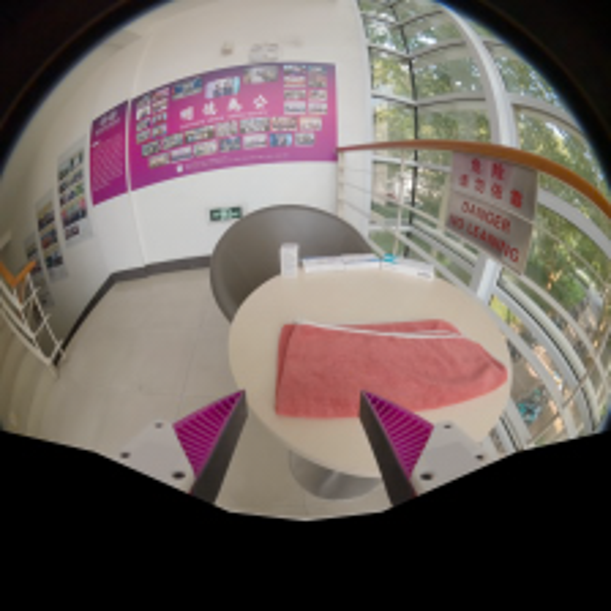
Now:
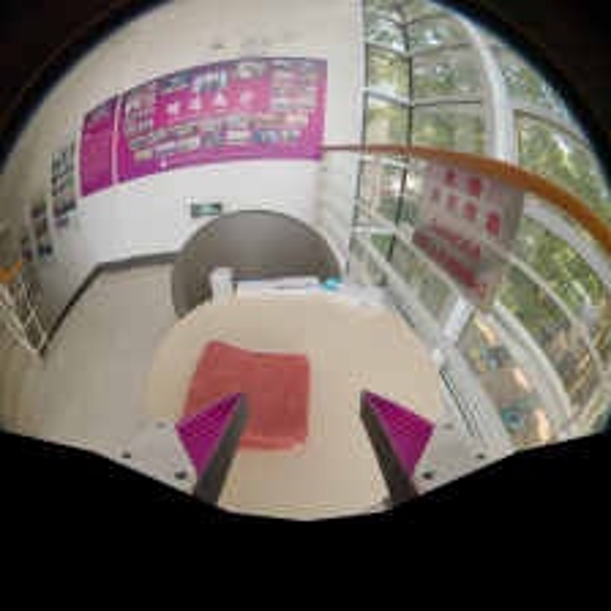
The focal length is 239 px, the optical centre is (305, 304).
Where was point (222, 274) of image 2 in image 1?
[291, 248]
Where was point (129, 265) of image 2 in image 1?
[146, 273]
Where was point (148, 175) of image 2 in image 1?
[164, 181]
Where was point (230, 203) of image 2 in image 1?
[250, 205]
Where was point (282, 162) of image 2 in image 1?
[299, 164]
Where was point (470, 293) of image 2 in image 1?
[505, 259]
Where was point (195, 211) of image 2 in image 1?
[214, 215]
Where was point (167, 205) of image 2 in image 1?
[185, 211]
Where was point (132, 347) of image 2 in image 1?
[158, 351]
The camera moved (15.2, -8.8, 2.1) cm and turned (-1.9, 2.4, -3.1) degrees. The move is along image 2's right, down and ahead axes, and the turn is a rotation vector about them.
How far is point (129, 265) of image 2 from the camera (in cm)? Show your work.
Same point in image 1: (146, 273)
Lens distortion: too large to triangulate
Depth by eye: about 225.3 cm
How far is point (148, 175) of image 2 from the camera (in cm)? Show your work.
Same point in image 1: (164, 181)
Lens distortion: too large to triangulate
Depth by eye: about 175.8 cm
